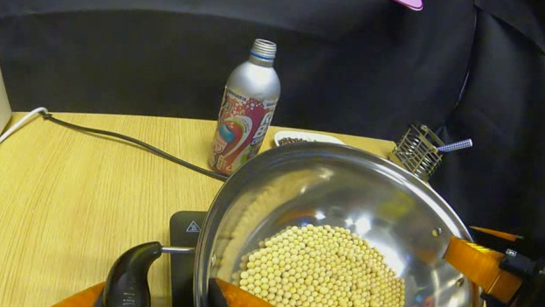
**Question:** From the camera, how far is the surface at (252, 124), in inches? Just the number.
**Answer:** 12.0

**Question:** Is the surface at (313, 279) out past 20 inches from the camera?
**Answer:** No.

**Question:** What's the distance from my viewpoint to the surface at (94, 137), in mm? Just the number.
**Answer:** 330

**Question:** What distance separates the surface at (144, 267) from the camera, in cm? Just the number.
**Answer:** 11.8

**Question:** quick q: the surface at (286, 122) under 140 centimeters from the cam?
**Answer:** Yes.

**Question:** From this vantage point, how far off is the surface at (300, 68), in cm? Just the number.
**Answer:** 58.3

